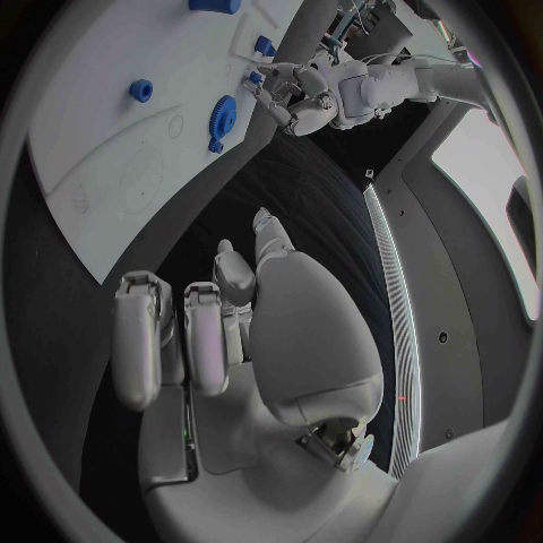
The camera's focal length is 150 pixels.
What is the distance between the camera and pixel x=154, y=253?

0.228 metres.

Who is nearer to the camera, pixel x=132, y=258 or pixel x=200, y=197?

Pixel x=132, y=258.

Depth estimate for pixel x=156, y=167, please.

0.133 metres.

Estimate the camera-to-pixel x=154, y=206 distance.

0.160 metres.

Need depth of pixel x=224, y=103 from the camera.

0.156 metres.

